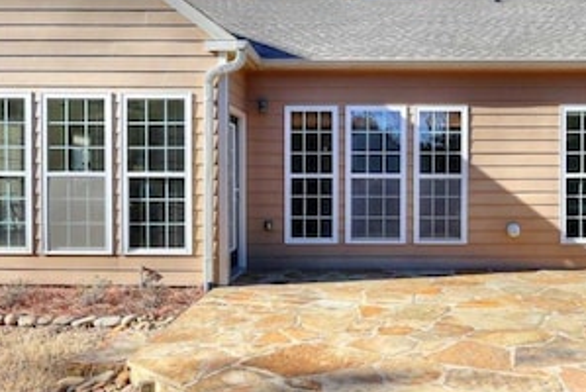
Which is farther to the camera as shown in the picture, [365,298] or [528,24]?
[528,24]

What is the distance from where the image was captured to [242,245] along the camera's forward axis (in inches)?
319

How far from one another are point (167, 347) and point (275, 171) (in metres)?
4.04

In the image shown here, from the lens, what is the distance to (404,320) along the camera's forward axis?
5045mm

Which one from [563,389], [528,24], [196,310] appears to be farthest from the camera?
[528,24]

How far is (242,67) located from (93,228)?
8.92 feet

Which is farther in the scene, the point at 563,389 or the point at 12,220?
the point at 12,220

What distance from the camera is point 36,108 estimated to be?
722 cm

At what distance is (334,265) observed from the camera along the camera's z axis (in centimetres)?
806

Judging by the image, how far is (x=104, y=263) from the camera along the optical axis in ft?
23.5

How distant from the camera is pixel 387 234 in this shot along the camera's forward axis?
8016mm

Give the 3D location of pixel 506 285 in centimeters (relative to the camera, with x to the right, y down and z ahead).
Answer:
(258, 107, 659)

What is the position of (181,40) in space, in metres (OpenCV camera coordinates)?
(-1.29, -1.86, 6.91)

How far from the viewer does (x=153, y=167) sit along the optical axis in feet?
23.2

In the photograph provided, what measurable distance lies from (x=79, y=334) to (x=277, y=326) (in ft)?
6.42

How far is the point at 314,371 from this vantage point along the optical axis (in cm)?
381

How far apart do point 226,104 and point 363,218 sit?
2538 millimetres

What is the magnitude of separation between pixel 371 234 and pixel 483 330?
3507 mm

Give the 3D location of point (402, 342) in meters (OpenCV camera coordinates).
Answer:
(0.87, 1.14, 4.39)

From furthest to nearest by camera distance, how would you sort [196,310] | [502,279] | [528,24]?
[528,24], [502,279], [196,310]

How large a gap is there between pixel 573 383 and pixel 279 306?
10.0 feet

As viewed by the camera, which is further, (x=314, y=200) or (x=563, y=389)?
(x=314, y=200)

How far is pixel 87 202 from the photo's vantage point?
23.7 ft
